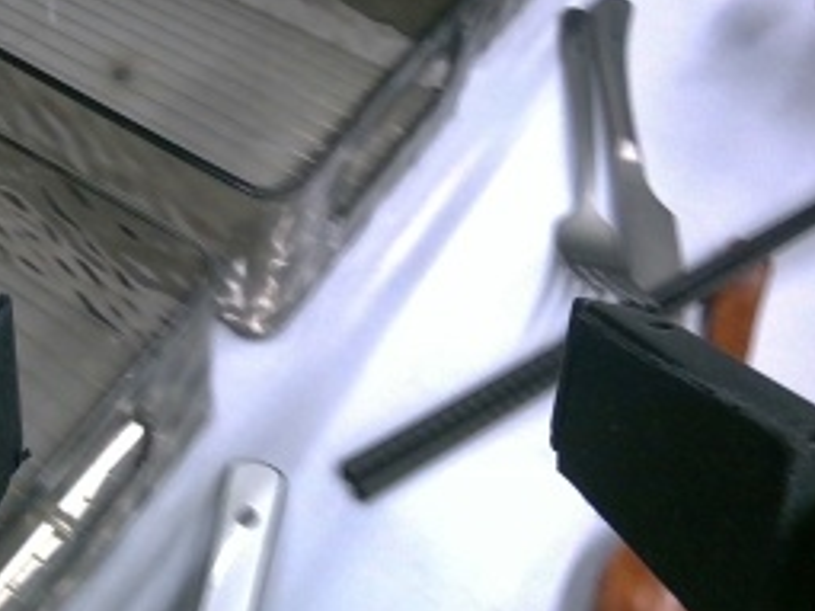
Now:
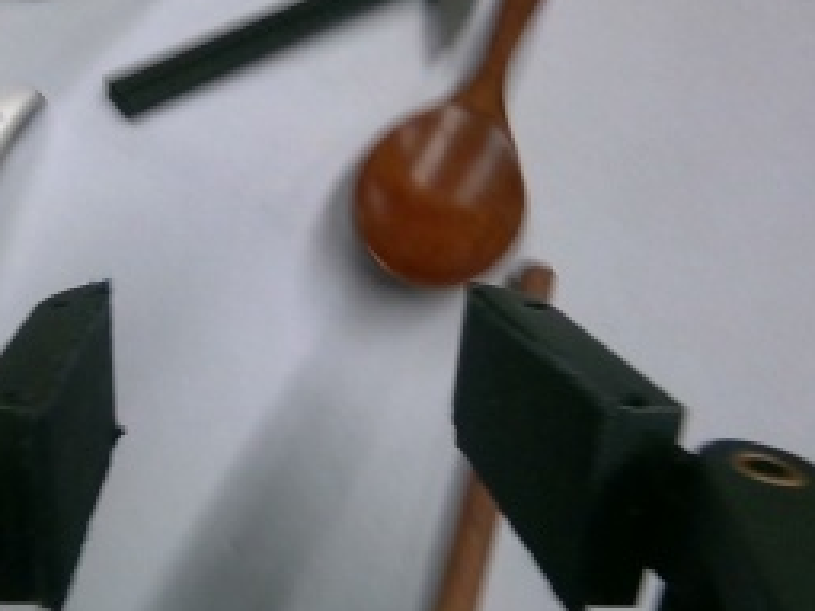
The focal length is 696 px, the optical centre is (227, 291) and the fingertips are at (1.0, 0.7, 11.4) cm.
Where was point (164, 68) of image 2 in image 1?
[388, 450]
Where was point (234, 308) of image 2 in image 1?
out of view
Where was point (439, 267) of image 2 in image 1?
out of view
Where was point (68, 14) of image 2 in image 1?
[291, 359]
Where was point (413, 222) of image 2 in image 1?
out of view
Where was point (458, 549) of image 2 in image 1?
out of view
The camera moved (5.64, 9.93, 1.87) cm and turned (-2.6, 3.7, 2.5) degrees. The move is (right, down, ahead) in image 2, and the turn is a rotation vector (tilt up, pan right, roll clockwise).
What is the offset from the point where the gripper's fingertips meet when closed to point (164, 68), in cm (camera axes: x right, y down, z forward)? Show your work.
In image 1: (388, 450)
Lens distortion: small
Corrected for the turn = (388, 450) rotated by (2.6, -3.7, -2.5) degrees = (346, 409)
Shift in y = 409 − 68 = 341 px
Pixels from centre = 409 − 291 = 118 px
Depth = (focal length × move down − pixels from centre × move ahead) / shift = (696 × 9.93 − 118 × 1.87) / 341 = (6911.28 − 220.66) / 341 = 6690.62 / 341 = 19.6 cm
Right of the camera = (x − centre x) × depth / focal length = (164 − 227) × 19.6 / 696 = -1.8 cm
Down from the camera = (y − centre y) × depth / focal length = (68 − 291) × 19.6 / 696 = -6.3 cm
From the fingertips = (right, down, depth) − fingertips = (-1.8, -6.3, 19.6) − (1.0, 0.7, 11.4) = (-2.8, -7.0, 8.2) cm
Between the fingers? no
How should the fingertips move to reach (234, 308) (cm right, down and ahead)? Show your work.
In image 1: out of view, so can't triangulate
Estimated depth ≈ 16.5 cm
Right of the camera = (x − centre x) × depth / focal length = (234 − 227) × 16.5 / 696 = 0.2 cm
Down from the camera = (y − centre y) × depth / focal length = (308 − 291) × 16.5 / 696 = 0.4 cm
From the fingertips = (right, down, depth) − fingertips = (0.2, 0.4, 16.5) − (1.0, 0.7, 11.4) = (-0.8, -0.3, 5.1) cm
Between the fingers? no
